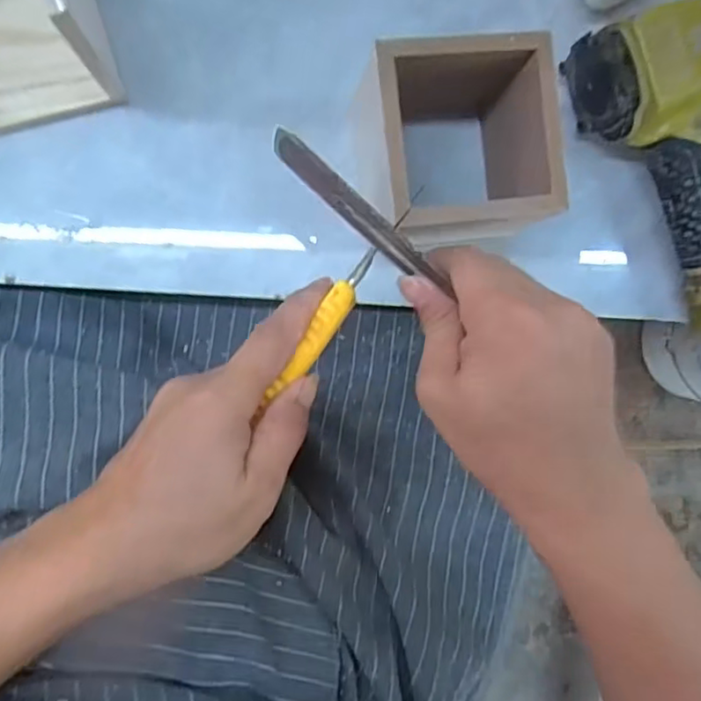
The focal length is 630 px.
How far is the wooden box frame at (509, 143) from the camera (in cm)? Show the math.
Opposite edges: (355, 137), (562, 137)
Physical size ≈ 11.3 cm
Size in the image = 562 - 355 = 207 px
Depth = focal length * physical size / size in the image = 630 * 11.3 / 207 = 34.4 cm
